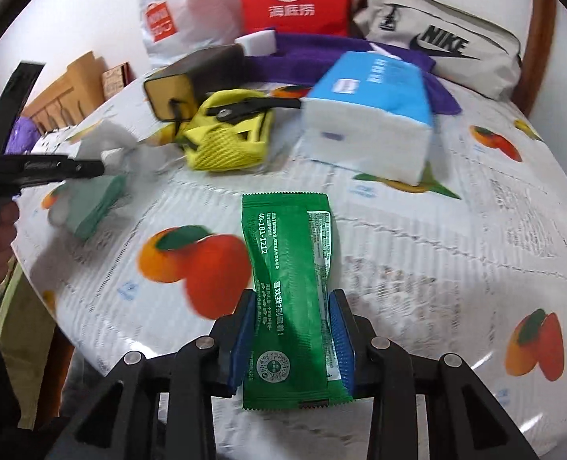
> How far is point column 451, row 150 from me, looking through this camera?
191 mm
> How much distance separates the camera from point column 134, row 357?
62 mm
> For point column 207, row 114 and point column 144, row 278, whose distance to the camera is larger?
Point column 207, row 114
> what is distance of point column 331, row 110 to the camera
145 mm
